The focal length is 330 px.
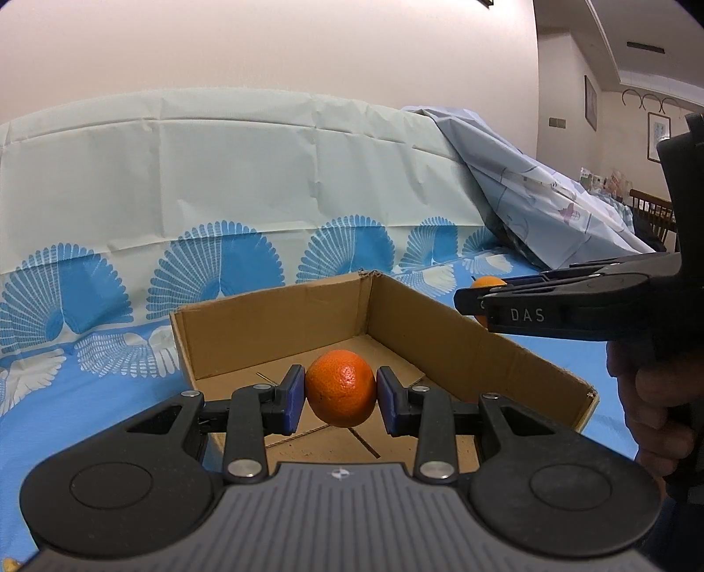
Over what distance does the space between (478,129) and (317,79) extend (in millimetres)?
502

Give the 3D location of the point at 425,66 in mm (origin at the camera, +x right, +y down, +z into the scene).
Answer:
(294, -817, 937)

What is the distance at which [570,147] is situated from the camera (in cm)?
227.5

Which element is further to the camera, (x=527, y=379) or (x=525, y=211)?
(x=525, y=211)

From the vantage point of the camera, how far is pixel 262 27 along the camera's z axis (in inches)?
23.48

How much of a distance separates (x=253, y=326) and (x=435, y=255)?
0.675 meters

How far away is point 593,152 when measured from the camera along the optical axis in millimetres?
2515

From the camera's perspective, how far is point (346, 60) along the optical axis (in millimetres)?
765

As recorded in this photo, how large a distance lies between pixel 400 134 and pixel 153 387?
2.581 feet

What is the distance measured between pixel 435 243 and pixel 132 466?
93.4cm

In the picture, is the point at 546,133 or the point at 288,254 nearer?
the point at 288,254

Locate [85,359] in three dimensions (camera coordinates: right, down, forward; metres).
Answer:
(-0.423, 0.107, 0.405)

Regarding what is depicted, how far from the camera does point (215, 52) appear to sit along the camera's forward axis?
1.841 ft

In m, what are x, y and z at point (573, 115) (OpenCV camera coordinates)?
(2.118, -1.651, 2.122)

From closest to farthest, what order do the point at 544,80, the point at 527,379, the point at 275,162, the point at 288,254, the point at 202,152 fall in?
1. the point at 527,379
2. the point at 202,152
3. the point at 275,162
4. the point at 288,254
5. the point at 544,80

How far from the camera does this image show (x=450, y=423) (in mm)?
79

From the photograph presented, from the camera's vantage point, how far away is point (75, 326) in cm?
41.1

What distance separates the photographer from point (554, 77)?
202.8 centimetres

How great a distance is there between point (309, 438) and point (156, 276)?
1.225 ft

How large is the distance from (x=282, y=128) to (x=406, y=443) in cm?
59.2

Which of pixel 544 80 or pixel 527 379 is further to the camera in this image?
pixel 544 80

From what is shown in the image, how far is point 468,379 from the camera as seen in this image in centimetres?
35.8

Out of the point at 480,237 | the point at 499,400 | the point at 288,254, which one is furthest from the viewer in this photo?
the point at 480,237
